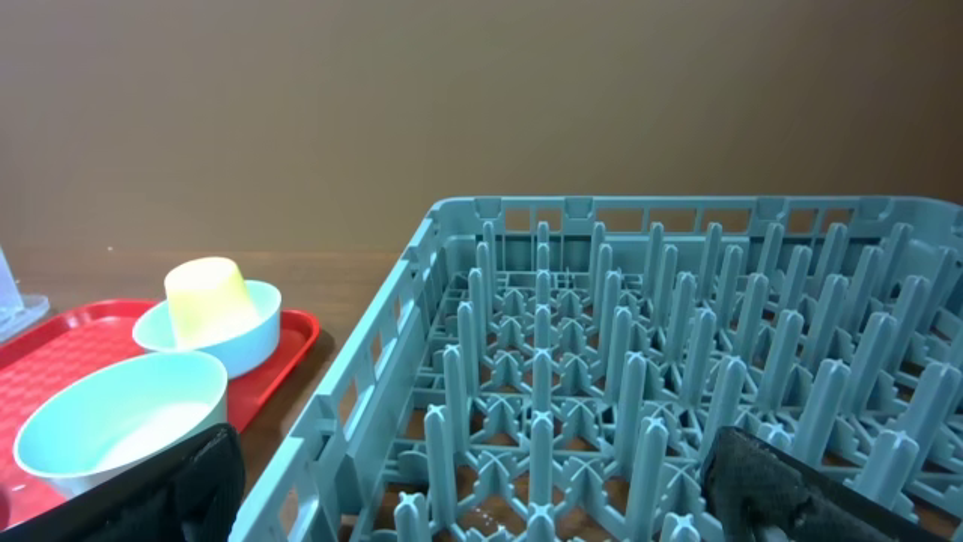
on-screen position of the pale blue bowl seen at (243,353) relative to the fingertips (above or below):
above
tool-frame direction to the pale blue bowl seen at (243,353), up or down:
down
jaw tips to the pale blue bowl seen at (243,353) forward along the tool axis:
10.2 inches
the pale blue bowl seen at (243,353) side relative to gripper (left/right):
left
